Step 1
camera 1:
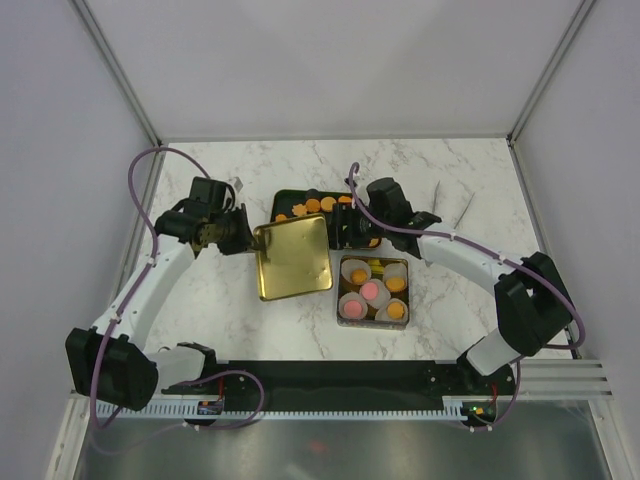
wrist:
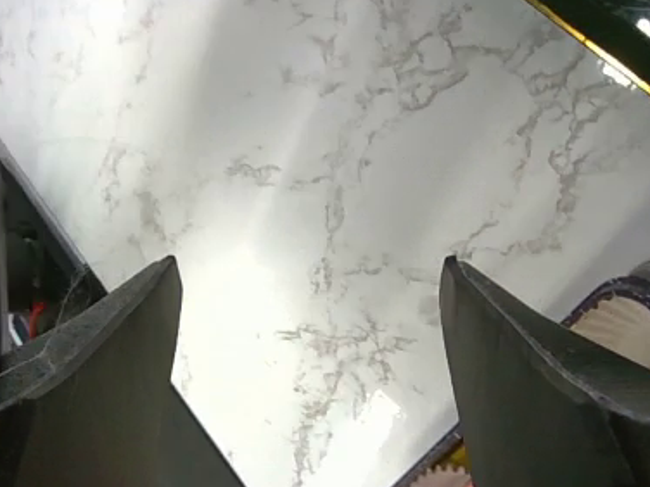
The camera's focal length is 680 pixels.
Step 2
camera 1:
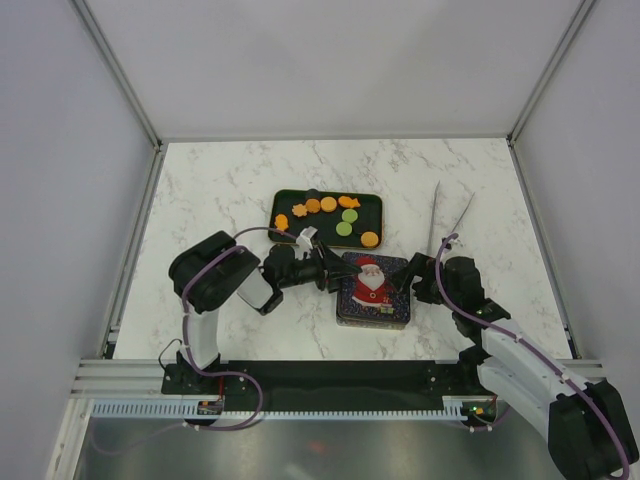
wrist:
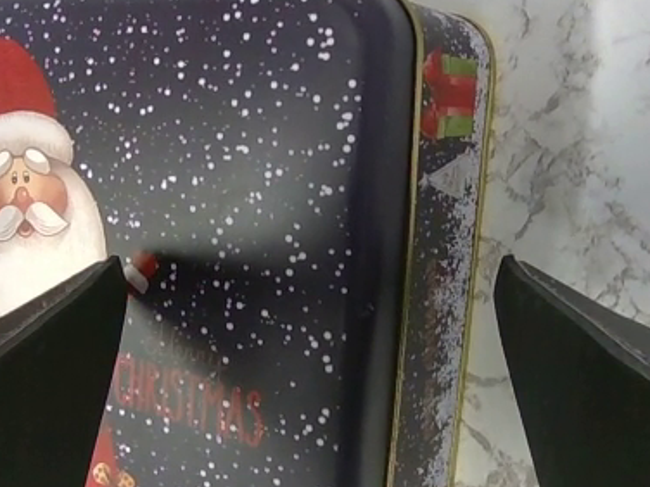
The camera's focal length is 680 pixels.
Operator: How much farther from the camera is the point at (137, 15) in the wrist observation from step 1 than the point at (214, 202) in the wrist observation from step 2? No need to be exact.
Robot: 10 inches
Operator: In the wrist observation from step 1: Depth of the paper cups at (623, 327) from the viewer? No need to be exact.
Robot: 9 inches
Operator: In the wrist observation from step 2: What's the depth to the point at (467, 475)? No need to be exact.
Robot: 7 inches
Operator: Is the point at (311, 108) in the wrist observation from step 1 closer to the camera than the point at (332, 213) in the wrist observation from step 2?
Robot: no
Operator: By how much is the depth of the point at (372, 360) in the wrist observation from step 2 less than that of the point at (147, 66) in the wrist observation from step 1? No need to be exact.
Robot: 11 inches
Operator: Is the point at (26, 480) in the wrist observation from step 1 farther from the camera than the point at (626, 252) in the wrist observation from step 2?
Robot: no
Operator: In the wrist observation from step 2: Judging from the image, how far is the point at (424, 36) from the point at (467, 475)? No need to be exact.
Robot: 5 inches
